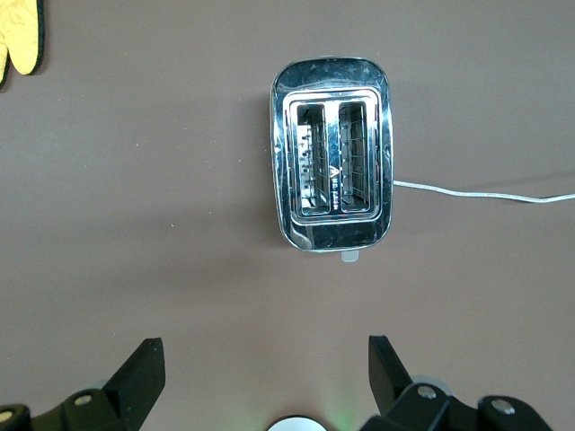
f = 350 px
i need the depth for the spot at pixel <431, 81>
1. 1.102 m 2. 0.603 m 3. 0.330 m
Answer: 2
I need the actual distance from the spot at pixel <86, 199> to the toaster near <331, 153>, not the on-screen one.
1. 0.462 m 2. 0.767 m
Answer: 1
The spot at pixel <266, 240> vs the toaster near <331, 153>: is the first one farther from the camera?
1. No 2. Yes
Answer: 2
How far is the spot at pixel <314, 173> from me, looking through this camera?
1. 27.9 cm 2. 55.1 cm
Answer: 2
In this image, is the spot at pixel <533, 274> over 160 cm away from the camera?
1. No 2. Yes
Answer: 1
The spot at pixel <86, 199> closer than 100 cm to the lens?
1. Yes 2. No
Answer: 1
